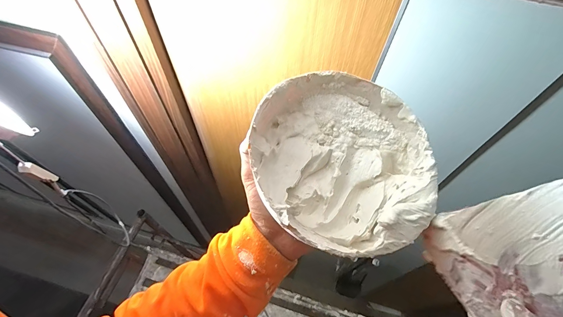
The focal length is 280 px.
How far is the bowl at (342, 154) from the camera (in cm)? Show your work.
Edge pixels: (249, 163), (435, 163)
Real size: about 17.6 cm
Size in the image = 435 - 249 = 186 px
Depth = focal length * real size / size in the image = 280 * 17.6 / 186 = 26.5 cm
